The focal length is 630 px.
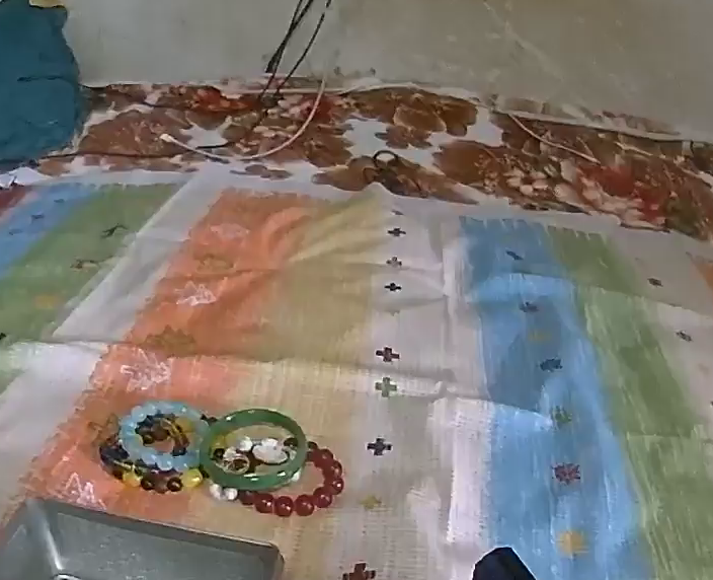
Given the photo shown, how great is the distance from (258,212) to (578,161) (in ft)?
1.771

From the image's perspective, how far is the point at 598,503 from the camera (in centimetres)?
39.7

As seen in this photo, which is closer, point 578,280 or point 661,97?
point 578,280

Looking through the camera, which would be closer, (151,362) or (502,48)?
(151,362)

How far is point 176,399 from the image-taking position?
45.9 centimetres

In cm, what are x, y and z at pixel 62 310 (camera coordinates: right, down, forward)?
(-27.9, 1.4, 54.9)

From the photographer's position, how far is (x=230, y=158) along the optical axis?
36.51 inches

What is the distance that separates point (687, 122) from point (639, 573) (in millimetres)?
975

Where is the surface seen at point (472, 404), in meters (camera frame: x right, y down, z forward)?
(0.090, 0.084, 0.466)

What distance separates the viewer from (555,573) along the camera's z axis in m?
0.348

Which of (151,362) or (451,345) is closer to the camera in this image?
(151,362)

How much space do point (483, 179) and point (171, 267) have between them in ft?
1.636

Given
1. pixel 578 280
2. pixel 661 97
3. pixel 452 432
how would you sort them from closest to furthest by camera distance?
1. pixel 452 432
2. pixel 578 280
3. pixel 661 97

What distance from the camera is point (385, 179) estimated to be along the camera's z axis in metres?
0.900

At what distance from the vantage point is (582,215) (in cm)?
86.0

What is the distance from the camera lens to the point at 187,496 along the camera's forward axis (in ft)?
1.250

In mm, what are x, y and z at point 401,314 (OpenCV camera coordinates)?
(42, 22, 582)

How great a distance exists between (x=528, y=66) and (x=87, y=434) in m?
0.978

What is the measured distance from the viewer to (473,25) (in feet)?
3.428

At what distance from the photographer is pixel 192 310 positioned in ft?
1.862

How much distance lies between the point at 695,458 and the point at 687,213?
56.9 cm

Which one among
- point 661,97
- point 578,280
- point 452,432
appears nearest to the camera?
point 452,432

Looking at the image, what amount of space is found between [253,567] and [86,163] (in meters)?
0.819
